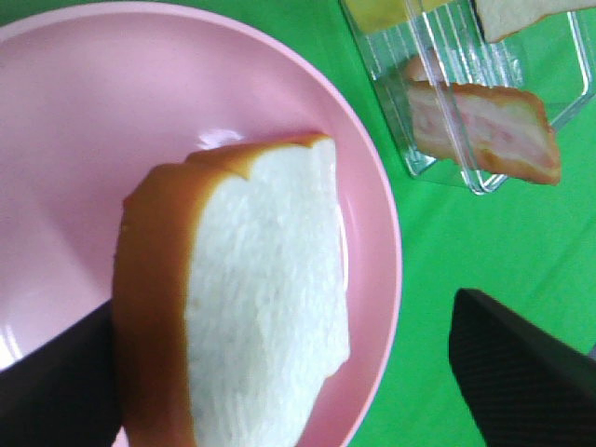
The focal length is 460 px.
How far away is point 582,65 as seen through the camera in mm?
287

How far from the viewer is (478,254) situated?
0.31 m

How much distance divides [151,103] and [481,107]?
0.14 metres

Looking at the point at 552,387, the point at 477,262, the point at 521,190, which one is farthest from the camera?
the point at 521,190

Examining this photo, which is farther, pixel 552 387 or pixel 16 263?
pixel 16 263

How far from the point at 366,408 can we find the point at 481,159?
12.9 centimetres

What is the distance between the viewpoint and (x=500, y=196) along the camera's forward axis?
1.049 feet

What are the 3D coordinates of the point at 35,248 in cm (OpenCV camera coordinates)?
(-9.0, 1.6, 16.1)

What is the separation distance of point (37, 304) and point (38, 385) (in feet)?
0.32

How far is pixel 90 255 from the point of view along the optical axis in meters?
0.17

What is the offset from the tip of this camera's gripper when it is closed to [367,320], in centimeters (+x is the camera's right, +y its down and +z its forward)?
(3.5, 2.6, 10.5)

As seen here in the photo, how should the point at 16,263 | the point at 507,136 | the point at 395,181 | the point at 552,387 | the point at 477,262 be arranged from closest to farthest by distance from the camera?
the point at 552,387, the point at 16,263, the point at 507,136, the point at 395,181, the point at 477,262

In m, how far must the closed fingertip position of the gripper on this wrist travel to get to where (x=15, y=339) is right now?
0.10

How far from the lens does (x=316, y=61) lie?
0.758 ft

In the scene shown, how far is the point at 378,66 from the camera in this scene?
9.77 inches

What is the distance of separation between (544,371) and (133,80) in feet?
0.51

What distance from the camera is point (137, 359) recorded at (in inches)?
3.59

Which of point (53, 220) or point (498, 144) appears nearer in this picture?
point (53, 220)

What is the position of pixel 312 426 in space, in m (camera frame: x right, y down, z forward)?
(0.008, 0.104, 0.215)

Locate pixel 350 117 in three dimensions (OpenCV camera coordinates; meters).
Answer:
(0.024, -0.037, 0.201)

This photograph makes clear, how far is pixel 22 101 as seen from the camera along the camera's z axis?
151mm

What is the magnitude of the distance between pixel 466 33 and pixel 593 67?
81 mm

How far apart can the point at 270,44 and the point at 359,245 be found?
0.10 m

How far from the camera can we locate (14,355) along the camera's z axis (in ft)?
0.51

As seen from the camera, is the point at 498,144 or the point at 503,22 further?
the point at 503,22

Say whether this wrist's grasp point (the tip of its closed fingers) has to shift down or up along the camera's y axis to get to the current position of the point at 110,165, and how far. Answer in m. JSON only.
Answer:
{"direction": "up", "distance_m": 0.046}

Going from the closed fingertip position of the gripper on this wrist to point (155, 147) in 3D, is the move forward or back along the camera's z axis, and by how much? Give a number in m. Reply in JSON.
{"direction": "forward", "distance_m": 0.059}
